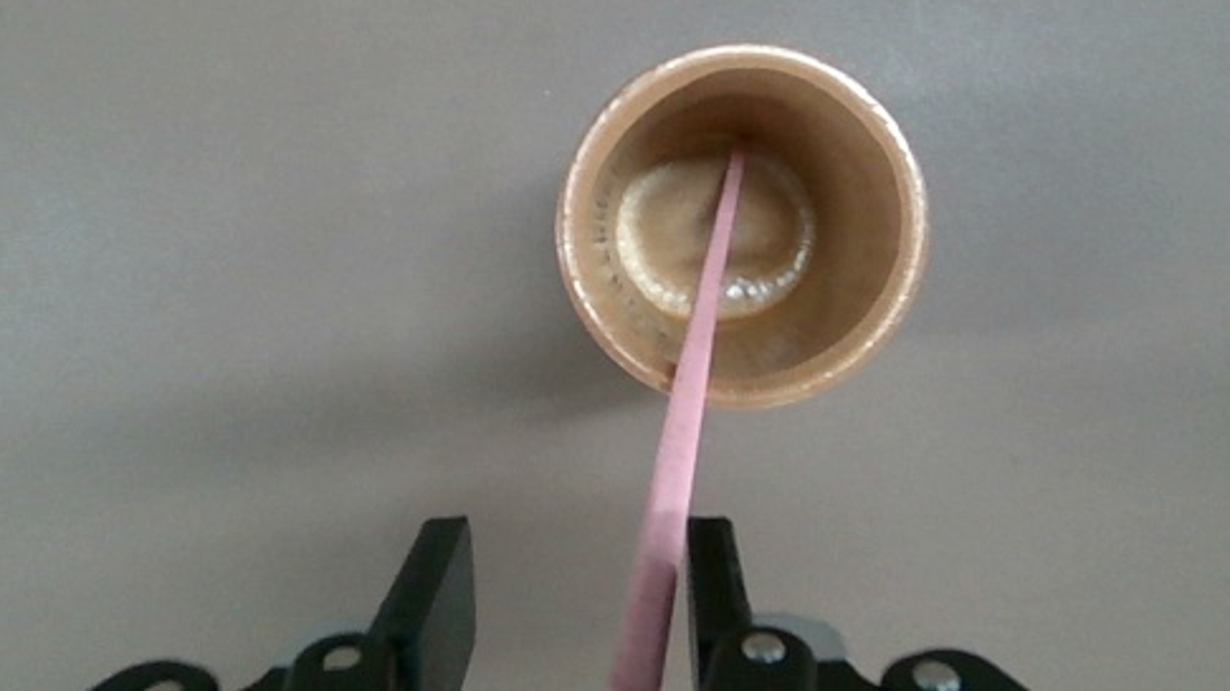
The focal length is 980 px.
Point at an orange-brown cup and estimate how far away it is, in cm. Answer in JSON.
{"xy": [828, 241], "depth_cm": 29.2}
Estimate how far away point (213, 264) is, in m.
0.34
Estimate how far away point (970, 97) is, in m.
0.34
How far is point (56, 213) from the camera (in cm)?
34.6
